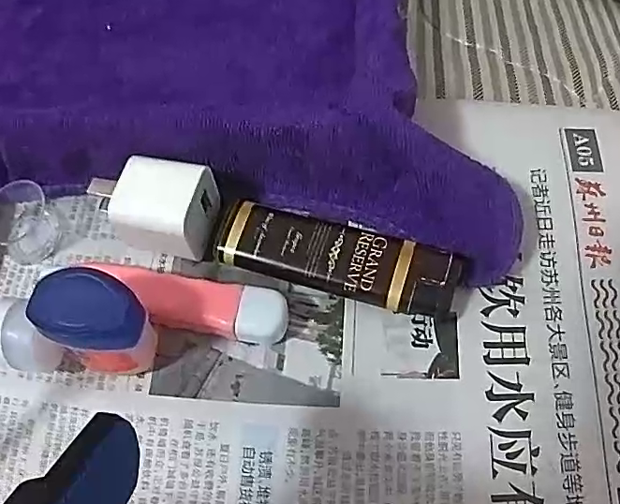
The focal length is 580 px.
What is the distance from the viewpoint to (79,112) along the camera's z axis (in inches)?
7.18

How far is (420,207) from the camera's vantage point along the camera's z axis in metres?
0.169

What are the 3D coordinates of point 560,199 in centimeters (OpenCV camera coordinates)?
(8.9, -1.9, 19.1)

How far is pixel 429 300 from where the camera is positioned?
6.75 inches

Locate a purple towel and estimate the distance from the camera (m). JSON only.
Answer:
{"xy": [147, 40], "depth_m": 0.247}

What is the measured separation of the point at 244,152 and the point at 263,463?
9.5 centimetres

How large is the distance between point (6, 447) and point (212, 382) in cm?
7.6

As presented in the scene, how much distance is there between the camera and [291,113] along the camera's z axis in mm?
174

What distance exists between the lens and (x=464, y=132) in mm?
210

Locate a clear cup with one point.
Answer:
(25, 218)

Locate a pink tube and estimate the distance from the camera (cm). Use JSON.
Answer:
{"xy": [194, 317], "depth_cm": 17.2}

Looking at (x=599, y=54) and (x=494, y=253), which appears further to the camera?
(x=599, y=54)

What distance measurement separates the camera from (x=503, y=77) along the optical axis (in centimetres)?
23.1

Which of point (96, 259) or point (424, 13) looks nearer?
point (96, 259)

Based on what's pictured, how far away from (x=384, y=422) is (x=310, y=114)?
0.310ft

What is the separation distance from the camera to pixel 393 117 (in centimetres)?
16.7

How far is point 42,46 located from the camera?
0.831 ft

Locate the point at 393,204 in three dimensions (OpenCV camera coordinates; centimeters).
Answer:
(2.6, -1.5, 17.5)

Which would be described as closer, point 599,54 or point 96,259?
point 96,259

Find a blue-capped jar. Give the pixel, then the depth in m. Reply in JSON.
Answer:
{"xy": [86, 321], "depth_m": 0.149}

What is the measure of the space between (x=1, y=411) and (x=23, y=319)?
3.8 cm
